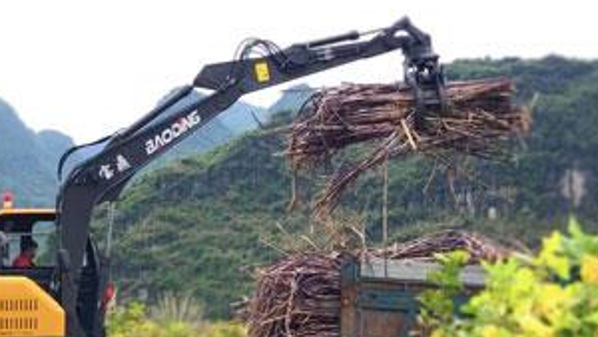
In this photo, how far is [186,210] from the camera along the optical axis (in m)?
16.9

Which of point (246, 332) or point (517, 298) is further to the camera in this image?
point (246, 332)

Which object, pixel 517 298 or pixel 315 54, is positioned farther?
pixel 315 54

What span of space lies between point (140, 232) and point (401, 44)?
6201 millimetres

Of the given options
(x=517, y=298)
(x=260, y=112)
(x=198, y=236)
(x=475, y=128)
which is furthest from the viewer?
(x=198, y=236)

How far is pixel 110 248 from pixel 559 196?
11903 millimetres

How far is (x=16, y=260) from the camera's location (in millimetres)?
8858

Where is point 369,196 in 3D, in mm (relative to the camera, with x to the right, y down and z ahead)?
(791, 318, 11727)

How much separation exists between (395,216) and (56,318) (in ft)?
13.9

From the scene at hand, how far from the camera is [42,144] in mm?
30470

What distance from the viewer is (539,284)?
4.15 m

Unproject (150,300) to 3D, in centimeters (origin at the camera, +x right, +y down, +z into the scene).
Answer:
(-197, 175, 1349)

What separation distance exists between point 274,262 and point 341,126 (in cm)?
161

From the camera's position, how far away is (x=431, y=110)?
355 inches

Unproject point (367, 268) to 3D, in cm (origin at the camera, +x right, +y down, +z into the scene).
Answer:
(58, 85, 883)

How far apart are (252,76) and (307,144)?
111 cm

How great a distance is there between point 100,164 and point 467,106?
326 centimetres

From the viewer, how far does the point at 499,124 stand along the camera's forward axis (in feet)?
29.5

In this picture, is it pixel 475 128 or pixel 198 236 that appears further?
pixel 198 236

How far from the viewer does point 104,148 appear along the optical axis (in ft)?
30.0

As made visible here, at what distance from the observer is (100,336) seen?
8.99m

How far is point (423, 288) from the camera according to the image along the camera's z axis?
8.71 meters

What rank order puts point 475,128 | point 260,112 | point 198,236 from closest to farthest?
1. point 475,128
2. point 260,112
3. point 198,236
